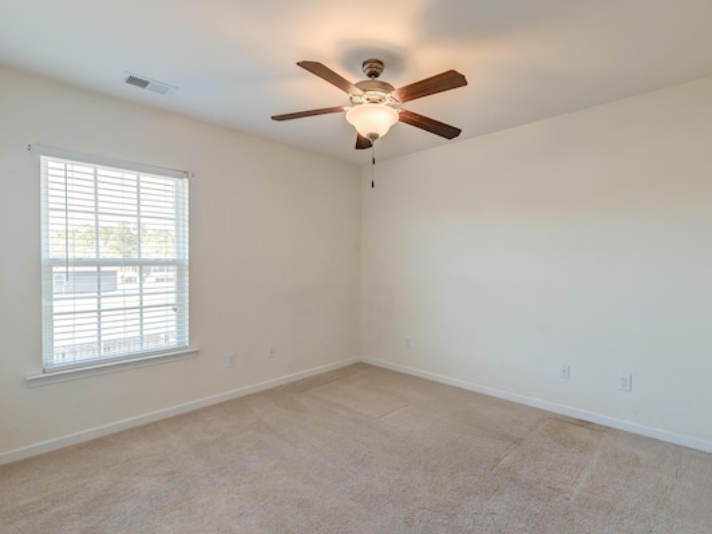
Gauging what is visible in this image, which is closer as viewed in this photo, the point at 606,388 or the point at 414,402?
the point at 606,388

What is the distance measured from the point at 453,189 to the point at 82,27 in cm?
308

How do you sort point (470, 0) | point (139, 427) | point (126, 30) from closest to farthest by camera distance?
point (470, 0) → point (126, 30) → point (139, 427)

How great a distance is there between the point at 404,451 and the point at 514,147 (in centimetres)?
273

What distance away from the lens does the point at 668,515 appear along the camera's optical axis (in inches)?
74.6

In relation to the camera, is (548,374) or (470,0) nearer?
(470,0)

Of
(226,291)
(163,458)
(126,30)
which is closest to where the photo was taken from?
(126,30)

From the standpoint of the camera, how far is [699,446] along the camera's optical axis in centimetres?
248

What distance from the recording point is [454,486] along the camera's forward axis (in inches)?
87.3

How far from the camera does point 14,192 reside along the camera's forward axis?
264cm

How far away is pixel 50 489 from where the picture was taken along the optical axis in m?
2.34

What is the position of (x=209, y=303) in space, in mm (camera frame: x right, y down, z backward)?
(-1312, 327, -3586)

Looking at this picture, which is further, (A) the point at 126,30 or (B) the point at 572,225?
(B) the point at 572,225

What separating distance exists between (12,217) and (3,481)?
1604mm

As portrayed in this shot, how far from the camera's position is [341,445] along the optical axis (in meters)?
2.76

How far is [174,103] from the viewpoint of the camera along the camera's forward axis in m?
3.09

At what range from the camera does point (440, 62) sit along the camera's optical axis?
7.63 ft

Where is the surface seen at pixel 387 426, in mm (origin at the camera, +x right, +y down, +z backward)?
(260, 1264, -3043)

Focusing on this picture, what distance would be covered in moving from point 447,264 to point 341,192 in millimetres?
1580

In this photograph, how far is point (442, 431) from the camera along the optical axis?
2.92 metres

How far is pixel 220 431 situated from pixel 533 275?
2.90 meters

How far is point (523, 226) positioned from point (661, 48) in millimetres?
1605

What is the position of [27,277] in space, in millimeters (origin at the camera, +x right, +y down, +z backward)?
(-2159, 70, -2704)
